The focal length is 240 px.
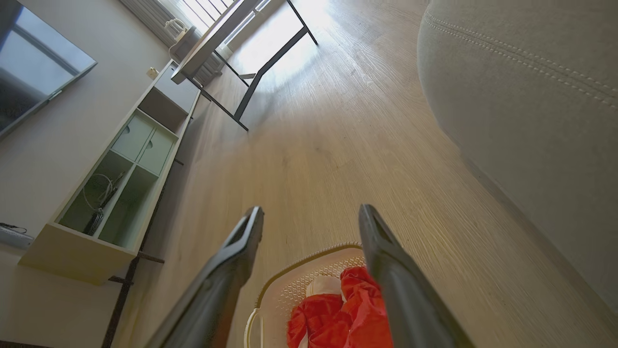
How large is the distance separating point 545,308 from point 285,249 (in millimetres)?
598

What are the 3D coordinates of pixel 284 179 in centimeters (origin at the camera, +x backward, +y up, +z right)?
(-95.6, -2.6, -9.4)

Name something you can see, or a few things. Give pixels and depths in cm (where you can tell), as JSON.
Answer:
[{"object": "screen", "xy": [34, 63]}, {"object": "basket", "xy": [294, 281], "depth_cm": 48.0}]

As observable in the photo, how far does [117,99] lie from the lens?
1958mm

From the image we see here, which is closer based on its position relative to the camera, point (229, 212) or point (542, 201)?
point (542, 201)

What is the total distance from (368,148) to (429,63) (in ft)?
1.320

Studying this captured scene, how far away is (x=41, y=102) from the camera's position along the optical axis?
4.570 feet

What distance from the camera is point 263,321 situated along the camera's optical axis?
18.73 inches

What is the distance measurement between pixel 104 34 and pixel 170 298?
2.650 metres

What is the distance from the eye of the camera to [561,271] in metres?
0.354

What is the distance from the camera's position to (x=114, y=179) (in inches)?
56.03

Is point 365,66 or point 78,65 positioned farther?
point 78,65

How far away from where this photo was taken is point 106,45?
217.5 centimetres

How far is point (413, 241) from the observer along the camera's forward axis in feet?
1.721

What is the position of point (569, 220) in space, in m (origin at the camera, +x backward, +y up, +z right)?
(-0.238, -0.049, 0.274)

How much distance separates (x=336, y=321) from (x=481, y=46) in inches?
19.48

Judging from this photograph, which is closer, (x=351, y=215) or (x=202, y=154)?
(x=351, y=215)

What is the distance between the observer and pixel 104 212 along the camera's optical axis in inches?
46.77
